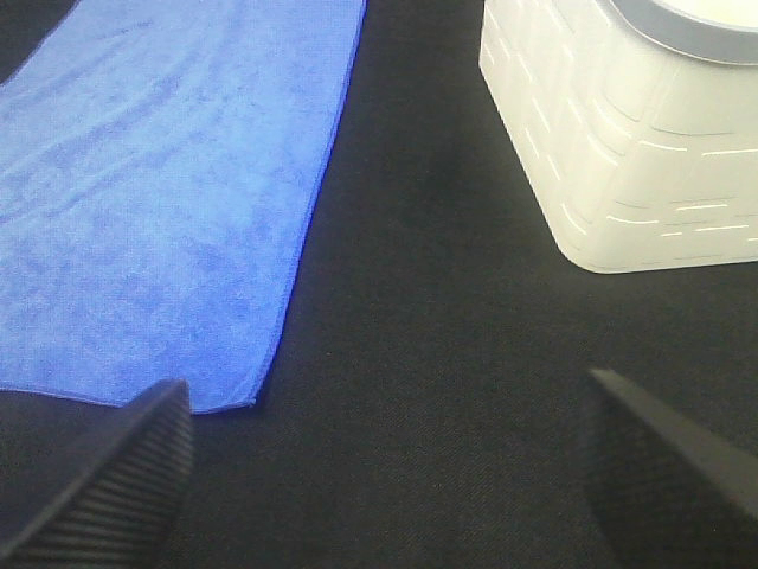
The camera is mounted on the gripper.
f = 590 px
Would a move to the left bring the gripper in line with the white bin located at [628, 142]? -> No
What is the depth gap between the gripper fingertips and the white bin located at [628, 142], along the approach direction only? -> About 24.4 cm
